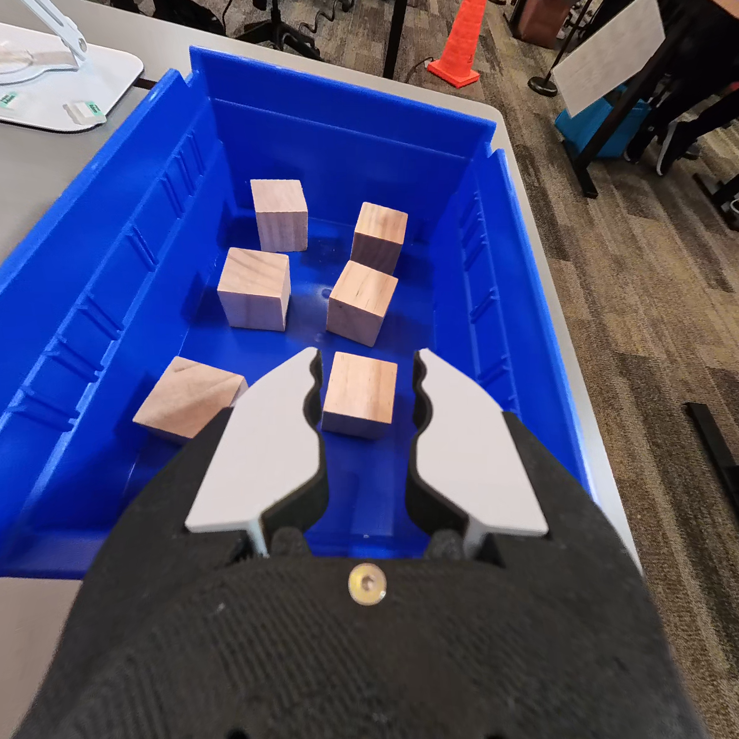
In the actual world, the surface at (x=621, y=515) is how far from the surface at (x=729, y=113)?
301.9 cm

Work out how far the surface at (x=729, y=113) is from the camera's viewpoint.
183.9 cm

Roughly how far is the surface at (x=639, y=303) from the surface at (x=222, y=662) in the actual scene?
194.4 cm

Is the surface at (x=639, y=303) in front of the surface at (x=276, y=379), as seen from the camera? Answer yes or no.
No

